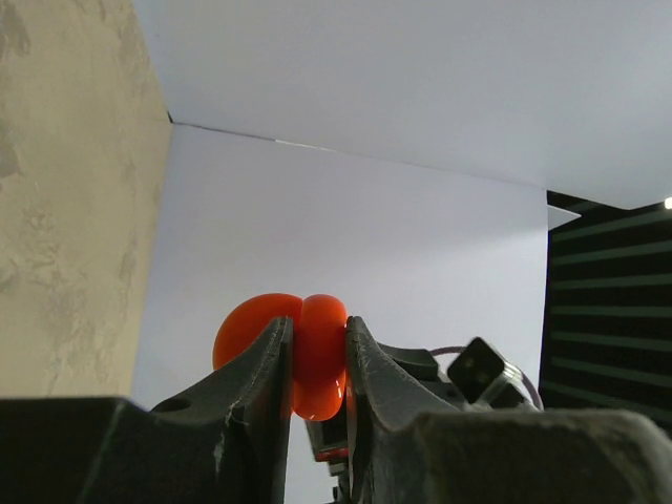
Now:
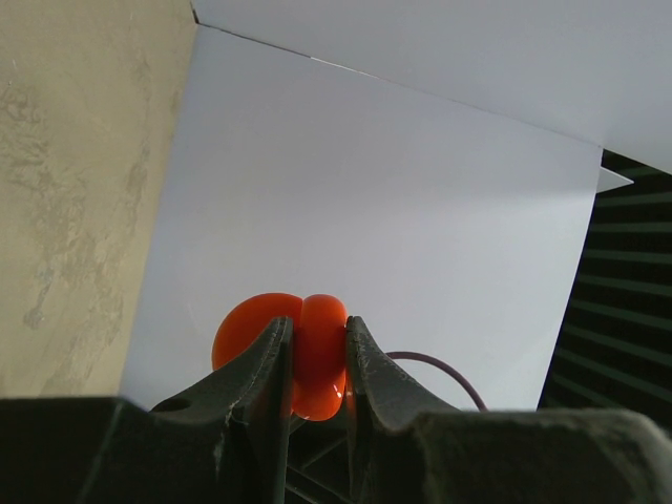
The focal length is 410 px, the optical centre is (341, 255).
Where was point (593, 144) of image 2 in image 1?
[537, 187]
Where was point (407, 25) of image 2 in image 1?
[357, 108]
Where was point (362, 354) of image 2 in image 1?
on the gripper
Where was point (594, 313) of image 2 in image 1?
[576, 342]
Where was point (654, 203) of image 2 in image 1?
[607, 231]
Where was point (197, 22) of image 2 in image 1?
[172, 122]
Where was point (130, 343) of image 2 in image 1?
hidden
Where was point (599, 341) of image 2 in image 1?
[585, 370]
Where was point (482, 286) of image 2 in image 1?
[460, 328]
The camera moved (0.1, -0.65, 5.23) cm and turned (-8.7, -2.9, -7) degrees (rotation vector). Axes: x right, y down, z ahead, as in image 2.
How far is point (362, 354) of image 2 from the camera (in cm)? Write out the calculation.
Same point in image 1: it moves with the camera, so can't triangulate
Depth: about 10.4 cm
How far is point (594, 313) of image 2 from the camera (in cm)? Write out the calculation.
Same point in image 1: (576, 342)
Lens distortion: small
Corrected for the turn = (576, 342) rotated by (8.7, 2.9, 7) degrees = (589, 309)
Shift in x = 589 - 594 = -5 px, too small to triangulate
Depth: about 221.7 cm
